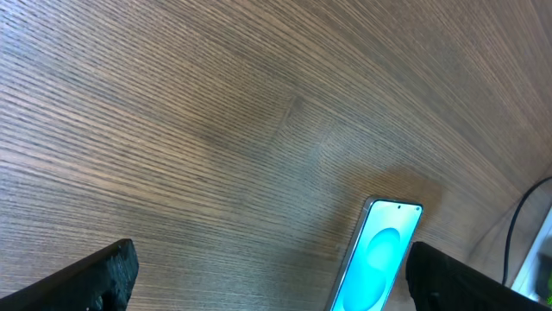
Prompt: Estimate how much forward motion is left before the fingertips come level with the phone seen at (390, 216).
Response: Looks like 12.7 centimetres.

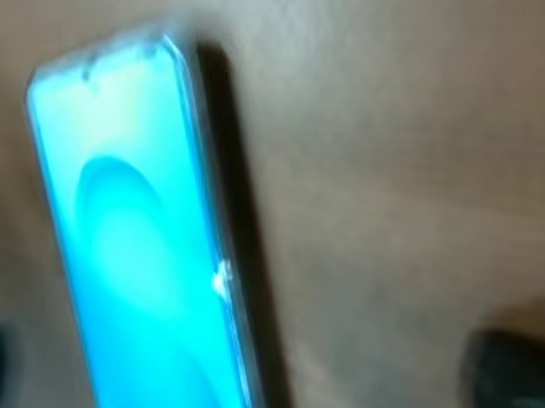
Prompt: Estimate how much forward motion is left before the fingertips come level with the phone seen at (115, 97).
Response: Looks like 5.3 centimetres.

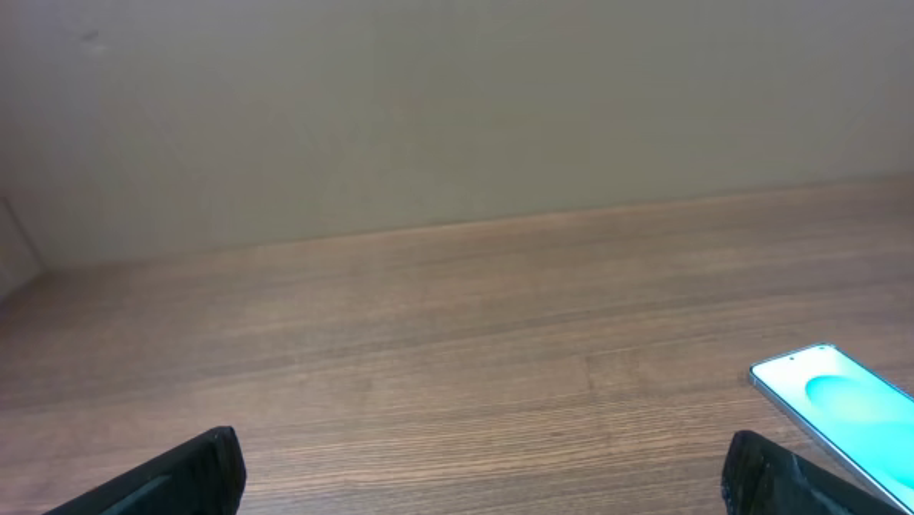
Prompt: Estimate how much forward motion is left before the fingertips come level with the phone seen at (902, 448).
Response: Looks like 13.9 centimetres.

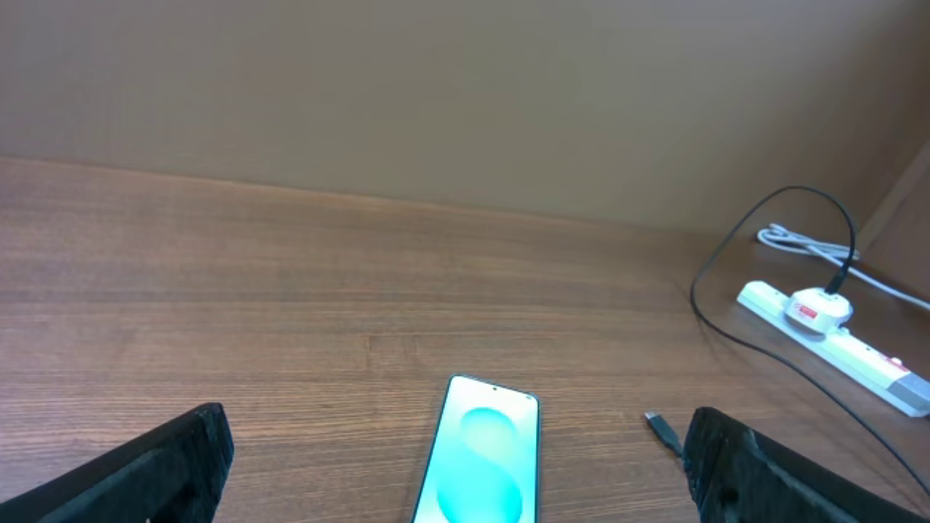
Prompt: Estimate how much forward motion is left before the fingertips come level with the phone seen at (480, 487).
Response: Looks like 11.9 centimetres.

